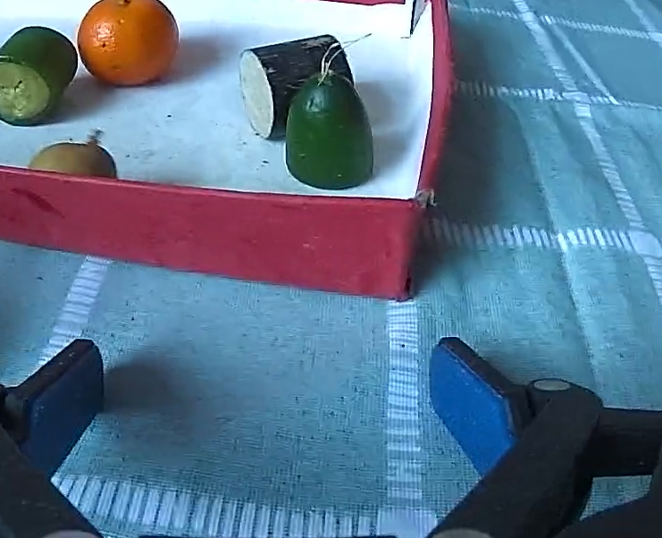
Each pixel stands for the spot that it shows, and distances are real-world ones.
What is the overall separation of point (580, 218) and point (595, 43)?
6.97 inches

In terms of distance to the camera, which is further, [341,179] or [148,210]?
[341,179]

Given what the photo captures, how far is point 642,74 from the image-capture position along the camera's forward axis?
31.9 centimetres

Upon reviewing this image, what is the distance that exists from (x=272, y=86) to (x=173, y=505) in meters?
0.144

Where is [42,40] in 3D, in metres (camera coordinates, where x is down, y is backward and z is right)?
(-0.089, -0.235, -0.113)

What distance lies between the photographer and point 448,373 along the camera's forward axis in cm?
13.2

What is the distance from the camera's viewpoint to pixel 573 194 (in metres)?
0.231

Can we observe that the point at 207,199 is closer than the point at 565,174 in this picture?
Yes

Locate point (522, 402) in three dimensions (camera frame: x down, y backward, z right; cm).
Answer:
(2.1, -10.2, 3.0)

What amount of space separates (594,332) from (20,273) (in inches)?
6.63

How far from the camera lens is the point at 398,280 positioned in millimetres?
181

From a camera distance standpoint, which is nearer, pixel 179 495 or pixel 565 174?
pixel 179 495

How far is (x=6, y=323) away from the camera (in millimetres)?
170

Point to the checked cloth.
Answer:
[588, 169]

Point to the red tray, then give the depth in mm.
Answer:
(132, 218), 174 mm

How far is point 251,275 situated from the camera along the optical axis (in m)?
0.185

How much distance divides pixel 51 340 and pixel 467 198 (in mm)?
141

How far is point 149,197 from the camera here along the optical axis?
6.60 inches

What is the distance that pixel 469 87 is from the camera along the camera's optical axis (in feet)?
0.952
